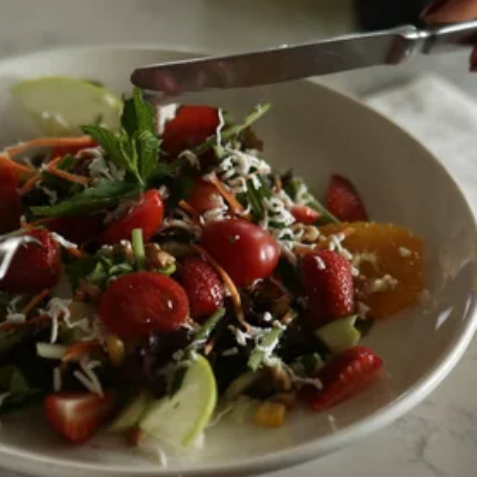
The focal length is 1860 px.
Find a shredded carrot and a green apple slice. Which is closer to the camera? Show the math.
Shredded carrot: at (50, 143), depth ≈ 87.8 cm
Green apple slice: at (185, 407), depth ≈ 74.4 cm
Comparison: 74.4 < 87.8
Closer to the camera: green apple slice
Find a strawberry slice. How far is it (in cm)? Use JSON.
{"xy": [143, 305], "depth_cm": 76.3}
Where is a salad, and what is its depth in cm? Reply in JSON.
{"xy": [143, 269], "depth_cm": 78.5}
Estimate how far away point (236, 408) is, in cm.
77.1
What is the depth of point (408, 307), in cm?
82.2
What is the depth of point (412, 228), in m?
0.86
